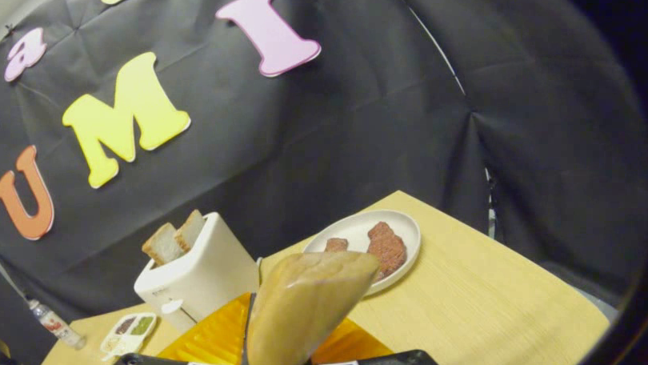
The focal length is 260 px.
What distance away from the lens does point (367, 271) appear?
0.07 m

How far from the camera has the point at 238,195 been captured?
0.60 m

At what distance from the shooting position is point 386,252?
0.35 metres

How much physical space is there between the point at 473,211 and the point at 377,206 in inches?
18.39

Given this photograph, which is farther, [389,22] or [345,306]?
[389,22]

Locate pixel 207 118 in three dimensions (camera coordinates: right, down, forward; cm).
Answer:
(-27.2, -18.0, 55.9)

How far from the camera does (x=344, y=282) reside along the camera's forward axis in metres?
0.07

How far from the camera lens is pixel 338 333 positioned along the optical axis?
9.3cm

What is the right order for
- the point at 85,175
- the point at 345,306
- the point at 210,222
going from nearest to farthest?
the point at 345,306 → the point at 210,222 → the point at 85,175

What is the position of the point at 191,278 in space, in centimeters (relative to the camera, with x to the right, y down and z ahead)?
(-14.7, 12.6, 24.9)

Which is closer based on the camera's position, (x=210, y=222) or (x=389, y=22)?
(x=210, y=222)

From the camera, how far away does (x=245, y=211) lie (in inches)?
23.92

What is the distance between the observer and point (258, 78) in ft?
1.86

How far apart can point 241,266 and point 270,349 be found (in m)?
0.34

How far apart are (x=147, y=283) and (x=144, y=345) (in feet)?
0.81

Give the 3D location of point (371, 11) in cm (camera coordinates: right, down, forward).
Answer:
(17.1, -55.5, 58.4)

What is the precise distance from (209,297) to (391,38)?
2.567 feet

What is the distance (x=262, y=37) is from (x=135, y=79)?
1.194 feet

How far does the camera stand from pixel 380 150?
65.6 centimetres

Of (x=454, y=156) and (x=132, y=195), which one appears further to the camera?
(x=454, y=156)

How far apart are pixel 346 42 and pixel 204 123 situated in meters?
0.44

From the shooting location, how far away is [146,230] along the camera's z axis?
55.0 centimetres

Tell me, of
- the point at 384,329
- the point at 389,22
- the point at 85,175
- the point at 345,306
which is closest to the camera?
the point at 345,306
